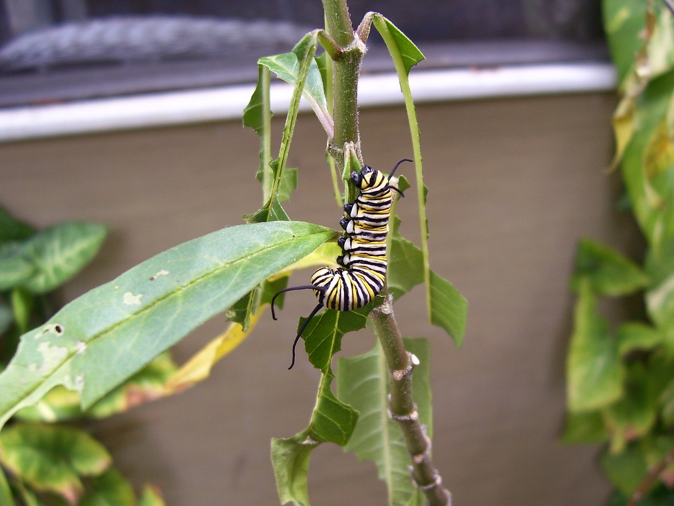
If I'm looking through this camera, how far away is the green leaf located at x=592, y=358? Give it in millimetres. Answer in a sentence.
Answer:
From the viewpoint of this photo, the green leaf located at x=592, y=358 is 331 mm away.
